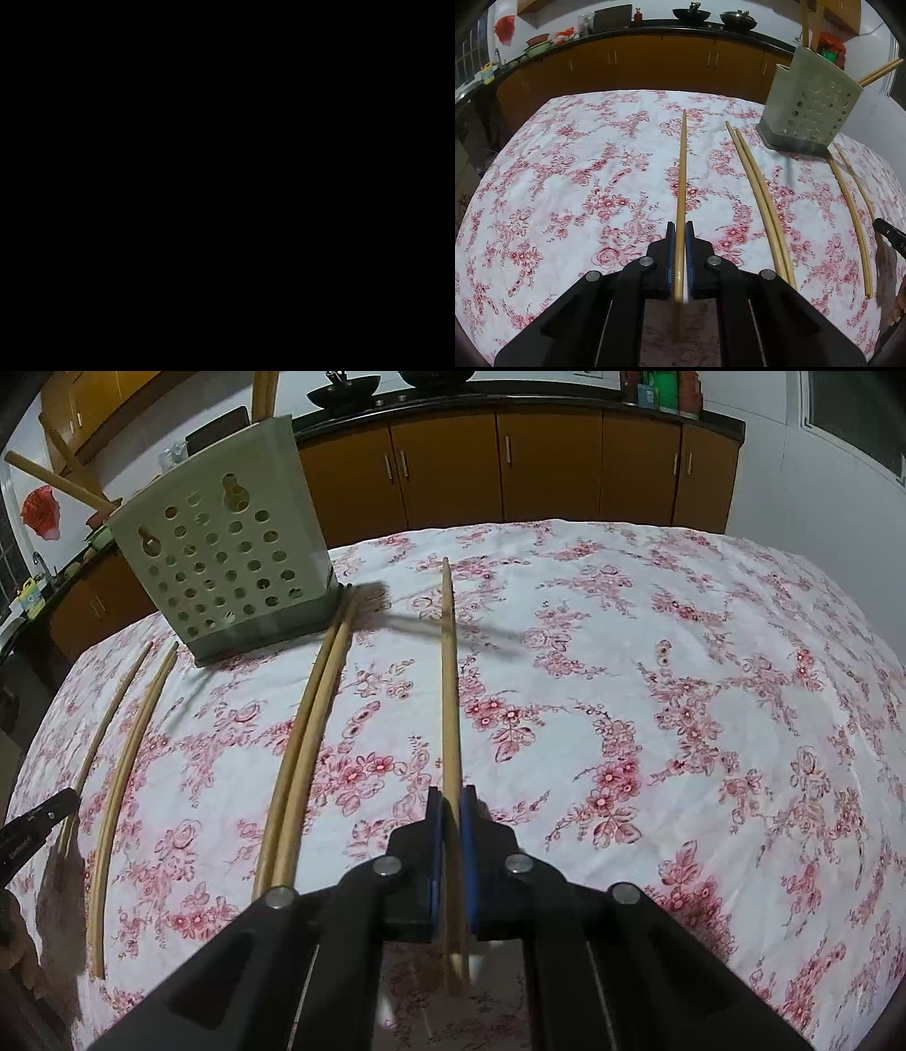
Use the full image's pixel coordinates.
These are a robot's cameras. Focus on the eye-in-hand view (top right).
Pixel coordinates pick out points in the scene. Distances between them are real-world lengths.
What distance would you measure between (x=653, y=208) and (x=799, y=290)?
5.76 inches

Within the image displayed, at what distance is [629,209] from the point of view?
14.0cm

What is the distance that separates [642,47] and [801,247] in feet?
4.579

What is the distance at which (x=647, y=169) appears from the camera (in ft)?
0.557

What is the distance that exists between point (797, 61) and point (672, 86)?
128.6cm

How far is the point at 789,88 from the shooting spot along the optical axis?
0.146 m

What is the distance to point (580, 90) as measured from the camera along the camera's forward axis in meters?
1.214

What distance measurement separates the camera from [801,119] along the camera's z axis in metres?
0.170

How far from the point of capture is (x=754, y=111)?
0.277 meters

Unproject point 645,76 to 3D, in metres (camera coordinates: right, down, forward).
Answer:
(-0.269, -0.830, 1.153)

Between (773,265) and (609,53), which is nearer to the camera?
(773,265)

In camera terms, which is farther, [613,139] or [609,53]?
[609,53]

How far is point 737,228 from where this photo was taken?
0.136 metres

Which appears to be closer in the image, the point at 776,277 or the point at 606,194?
the point at 776,277

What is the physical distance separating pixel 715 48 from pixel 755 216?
1291mm

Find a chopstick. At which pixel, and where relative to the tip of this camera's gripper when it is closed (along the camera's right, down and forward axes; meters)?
[680, 175], offset (0.001, -0.043, 0.036)

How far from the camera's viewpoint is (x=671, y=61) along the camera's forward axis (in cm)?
105.8

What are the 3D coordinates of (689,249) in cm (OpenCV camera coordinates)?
(0.5, 3.5, 8.9)
